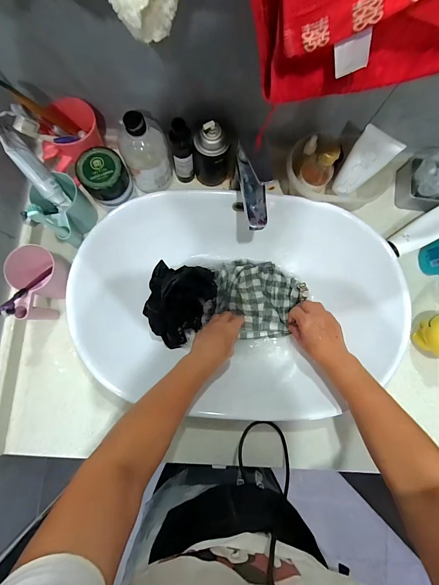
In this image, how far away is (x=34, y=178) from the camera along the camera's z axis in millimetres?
439

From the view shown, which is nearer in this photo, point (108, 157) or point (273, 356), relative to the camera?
point (108, 157)

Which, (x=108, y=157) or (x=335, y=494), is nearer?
(x=108, y=157)

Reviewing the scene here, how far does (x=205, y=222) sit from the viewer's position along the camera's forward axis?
57.2 centimetres

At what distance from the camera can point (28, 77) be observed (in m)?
0.444

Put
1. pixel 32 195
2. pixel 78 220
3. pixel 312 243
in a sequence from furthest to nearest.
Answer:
1. pixel 312 243
2. pixel 78 220
3. pixel 32 195

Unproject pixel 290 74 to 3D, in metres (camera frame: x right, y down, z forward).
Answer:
(0.063, -0.194, 0.255)

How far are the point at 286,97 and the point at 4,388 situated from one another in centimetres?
59.2

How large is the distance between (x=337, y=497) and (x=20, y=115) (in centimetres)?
149.8

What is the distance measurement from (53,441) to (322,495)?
111.7cm

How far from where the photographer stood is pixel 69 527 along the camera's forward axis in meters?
0.229

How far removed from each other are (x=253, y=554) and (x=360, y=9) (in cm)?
50.6

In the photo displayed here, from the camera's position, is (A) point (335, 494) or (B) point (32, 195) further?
(A) point (335, 494)

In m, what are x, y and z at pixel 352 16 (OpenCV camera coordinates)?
(0.099, -0.205, 0.213)

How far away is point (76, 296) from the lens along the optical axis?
486mm

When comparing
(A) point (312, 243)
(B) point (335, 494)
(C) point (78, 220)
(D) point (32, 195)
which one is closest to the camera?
(D) point (32, 195)

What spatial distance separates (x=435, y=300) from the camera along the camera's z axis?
0.557 m

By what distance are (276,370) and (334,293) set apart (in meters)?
0.199

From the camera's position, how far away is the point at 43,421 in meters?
0.508

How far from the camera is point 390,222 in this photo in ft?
1.938

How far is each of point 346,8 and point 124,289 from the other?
1.586 ft

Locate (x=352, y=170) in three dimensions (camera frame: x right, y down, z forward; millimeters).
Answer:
(224, -206, 484)

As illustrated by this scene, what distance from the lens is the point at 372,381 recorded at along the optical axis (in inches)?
16.85
